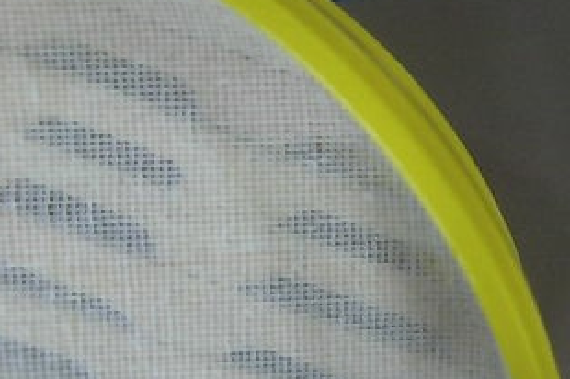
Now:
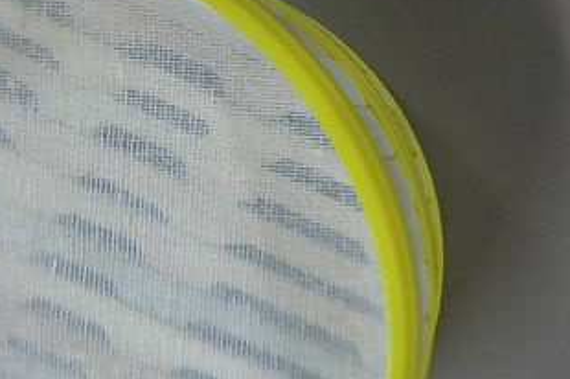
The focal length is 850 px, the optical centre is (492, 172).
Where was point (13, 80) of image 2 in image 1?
out of view
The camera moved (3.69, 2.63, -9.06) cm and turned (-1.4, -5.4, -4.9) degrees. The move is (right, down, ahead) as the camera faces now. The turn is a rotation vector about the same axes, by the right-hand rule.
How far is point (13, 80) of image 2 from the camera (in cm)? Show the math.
Same point in image 1: out of view, so can't triangulate
Depth by eye ≈ 28.6 cm
